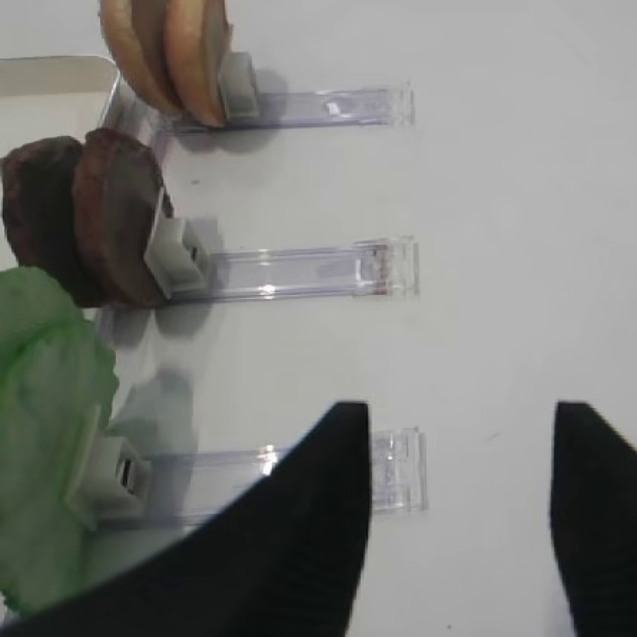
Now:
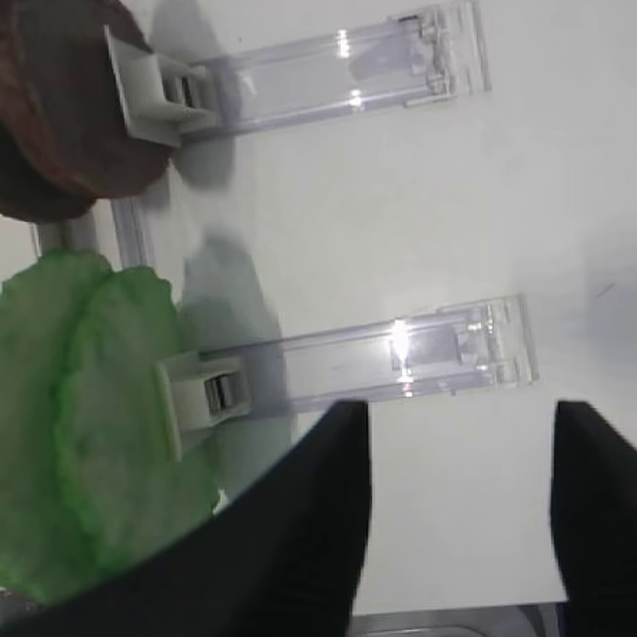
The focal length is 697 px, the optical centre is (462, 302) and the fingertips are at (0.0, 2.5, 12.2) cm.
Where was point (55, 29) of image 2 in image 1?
[126, 184]
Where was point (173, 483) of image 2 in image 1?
[50, 526]
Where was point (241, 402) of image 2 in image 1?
[138, 498]
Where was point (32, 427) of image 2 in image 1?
out of view
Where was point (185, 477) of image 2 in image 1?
[62, 533]
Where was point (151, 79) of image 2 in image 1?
[177, 228]
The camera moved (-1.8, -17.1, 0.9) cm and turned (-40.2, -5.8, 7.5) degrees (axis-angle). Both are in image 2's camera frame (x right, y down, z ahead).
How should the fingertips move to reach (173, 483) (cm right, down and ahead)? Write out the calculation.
Match in image 1: (50, 526)
Lens distortion: small
Corrected for the turn = (50, 526) rotated by (40.2, 5.8, -7.5) degrees = (138, 65)
Parallax in y = 65 - 483 = -418 px
Pixels from centre = 65 - 302 = -237 px
Depth = (focal length × move down - pixels from centre × move ahead) / parallax = (697 × (-17.1) - (-237) × 0.9) / (-418) = (-11918.7 - (-213.3)) / (-418) = -11705.4 / (-418) = 28.0 cm
Right of the camera = (x - centre x) × depth / focal length = (173 - 462) × 28.0 / 697 = -11.6 cm
Down from the camera = (y - centre y) × depth / focal length = (483 - 302) × 28.0 / 697 = 7.3 cm
From the fingertips = (right, down, depth) - fingertips = (-11.6, 7.3, 28.0) - (0.0, 2.5, 12.2) = (-11.6, 4.8, 15.8) cm
Would the fingertips close on that exact spot? no
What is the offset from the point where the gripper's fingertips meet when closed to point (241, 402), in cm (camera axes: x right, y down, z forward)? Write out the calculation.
Match in image 1: (138, 498)
Lens distortion: small
Corrected for the turn = (138, 498) rotated by (40.2, 5.8, -7.5) degrees = (207, 26)
Parallax in y = 26 - 402 = -376 px
Pixels from centre = 26 - 302 = -276 px
Depth = (focal length × move down - pixels from centre × move ahead) / parallax = (697 × (-17.1) - (-276) × 0.9) / (-376) = (-11918.7 - (-248.4)) / (-376) = -11670.3 / (-376) = 31.0 cm
Right of the camera = (x - centre x) × depth / focal length = (241 - 462) × 31.0 / 697 = -9.8 cm
Down from the camera = (y - centre y) × depth / focal length = (402 - 302) × 31.0 / 697 = 4.4 cm
From the fingertips = (right, down, depth) - fingertips = (-9.8, 4.4, 31.0) - (0.0, 2.5, 12.2) = (-9.8, 1.9, 18.8) cm
Would the fingertips close on that exact spot? no
